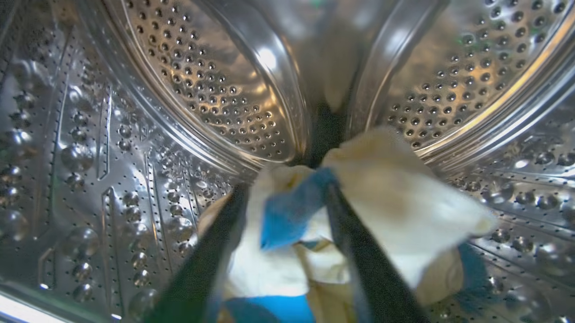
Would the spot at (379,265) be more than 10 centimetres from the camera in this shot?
No.
